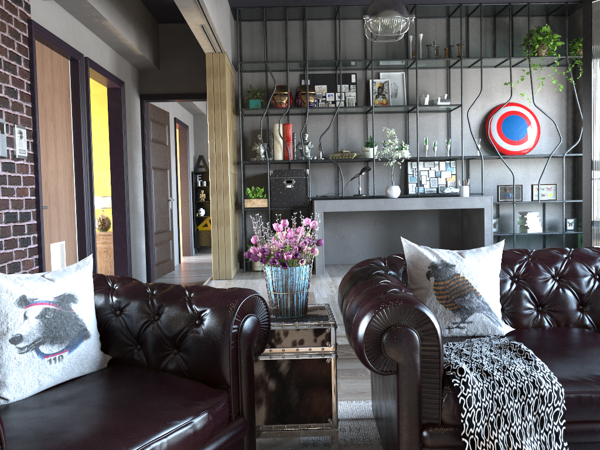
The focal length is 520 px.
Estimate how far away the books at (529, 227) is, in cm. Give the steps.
Edges: (519, 227), (541, 227)
True size ≈ 28.9 cm
Size in the image = 541 - 519 = 22 px
Depth = focal length · true size / size in the image = 520 · 28.9 / 22 = 683.1 cm
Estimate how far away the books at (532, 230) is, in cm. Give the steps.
Edges: (519, 230), (542, 230)
True size ≈ 30.0 cm
Size in the image = 542 - 519 = 23 px
Depth = focal length · true size / size in the image = 520 · 30.0 / 23 = 678.3 cm
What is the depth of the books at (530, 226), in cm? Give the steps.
Edges: (519, 226), (541, 225)
True size ≈ 27.9 cm
Size in the image = √((541 - 519)² + (226 - 225)²) = 22 px
Depth = focal length · true size / size in the image = 520 · 27.9 / 22 = 659.5 cm
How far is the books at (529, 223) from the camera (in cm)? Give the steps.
Edges: (517, 223), (540, 223)
True size ≈ 30.0 cm
Size in the image = 540 - 517 = 23 px
Depth = focal length · true size / size in the image = 520 · 30.0 / 23 = 678.3 cm
